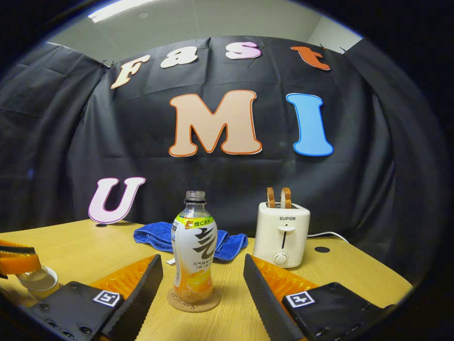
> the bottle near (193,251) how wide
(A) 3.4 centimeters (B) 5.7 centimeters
(B)
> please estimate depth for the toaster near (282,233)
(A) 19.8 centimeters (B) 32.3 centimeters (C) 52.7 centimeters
(B)
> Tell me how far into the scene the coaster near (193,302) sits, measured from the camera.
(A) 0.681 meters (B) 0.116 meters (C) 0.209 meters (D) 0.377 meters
(C)
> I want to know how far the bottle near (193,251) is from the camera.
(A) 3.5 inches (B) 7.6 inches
(B)
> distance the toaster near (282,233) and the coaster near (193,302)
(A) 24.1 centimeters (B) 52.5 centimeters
(A)
